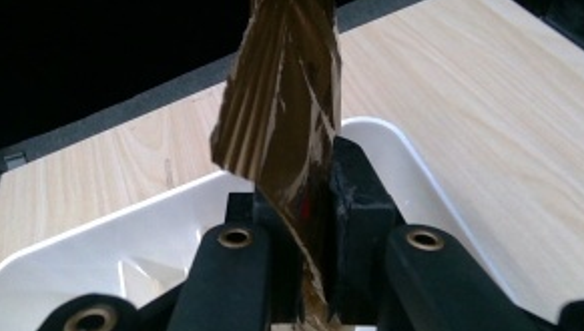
distance camera the surface at x=93, y=233
Give it in cm. Return JSON. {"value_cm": 23.1}
depth from camera for the surface at x=546, y=129
Give it in cm. Return JSON. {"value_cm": 32.8}
Quick one: depth of the surface at x=189, y=115, in cm? Return JSON. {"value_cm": 39.2}
Where along the depth axis is the surface at x=372, y=77, counting from the camera, in cm? Return JSON. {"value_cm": 38.1}
What depth does the camera see the surface at x=265, y=175 at, in cm? Return JSON. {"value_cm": 7.2}
